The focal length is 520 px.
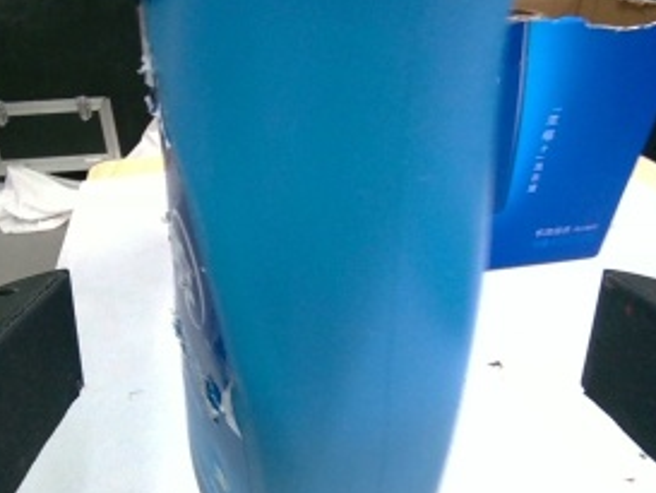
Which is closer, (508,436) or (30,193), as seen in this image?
(508,436)

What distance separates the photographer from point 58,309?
0.10 metres

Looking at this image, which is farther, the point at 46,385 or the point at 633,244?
the point at 633,244

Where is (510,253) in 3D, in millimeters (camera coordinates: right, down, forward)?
(122, 5, 365)

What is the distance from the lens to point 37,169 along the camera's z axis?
177.1 cm

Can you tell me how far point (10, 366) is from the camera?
8.1cm

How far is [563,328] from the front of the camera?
319mm

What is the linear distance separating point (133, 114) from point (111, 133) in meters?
0.10

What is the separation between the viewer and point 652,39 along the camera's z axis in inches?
11.82

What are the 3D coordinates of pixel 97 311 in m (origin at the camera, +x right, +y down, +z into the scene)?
(-0.146, 0.041, 0.316)

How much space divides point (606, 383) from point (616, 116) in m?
0.26

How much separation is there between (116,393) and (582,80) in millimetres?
306

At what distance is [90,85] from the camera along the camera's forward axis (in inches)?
65.44

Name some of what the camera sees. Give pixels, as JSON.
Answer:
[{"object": "bottle", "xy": [332, 256]}]

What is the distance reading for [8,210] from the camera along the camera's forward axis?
1680mm

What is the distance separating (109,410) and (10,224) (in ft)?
5.67

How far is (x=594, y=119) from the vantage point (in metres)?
0.32

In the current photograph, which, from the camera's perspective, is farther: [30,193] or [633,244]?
[30,193]
